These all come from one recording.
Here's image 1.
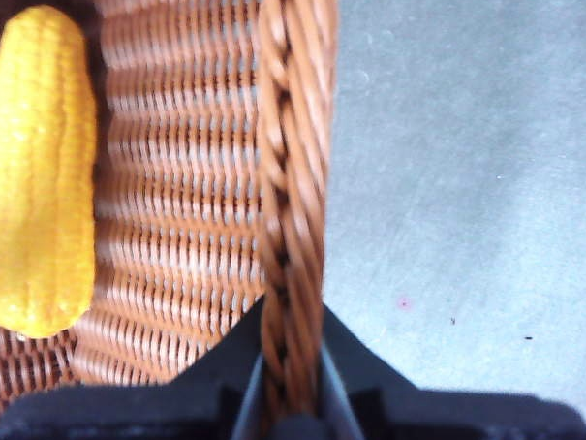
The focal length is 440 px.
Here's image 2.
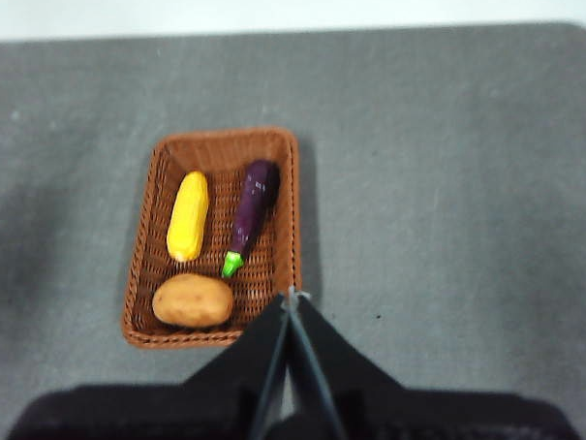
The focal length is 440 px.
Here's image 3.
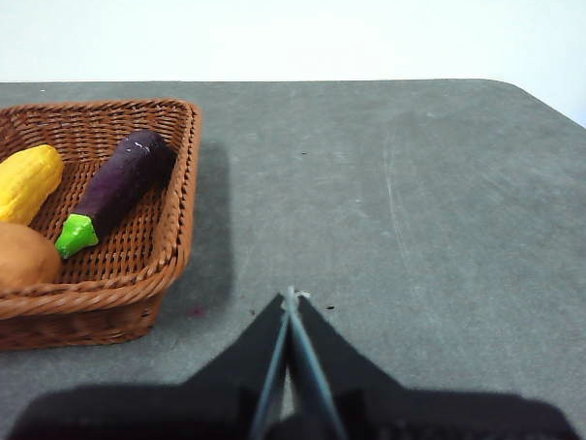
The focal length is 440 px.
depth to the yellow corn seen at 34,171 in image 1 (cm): 19.1
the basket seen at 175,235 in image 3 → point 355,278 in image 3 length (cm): 12.9
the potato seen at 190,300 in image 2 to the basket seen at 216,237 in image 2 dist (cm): 11.9
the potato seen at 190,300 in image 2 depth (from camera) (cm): 46.9
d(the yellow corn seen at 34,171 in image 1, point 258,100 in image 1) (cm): 10.3
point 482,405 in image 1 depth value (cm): 5.7
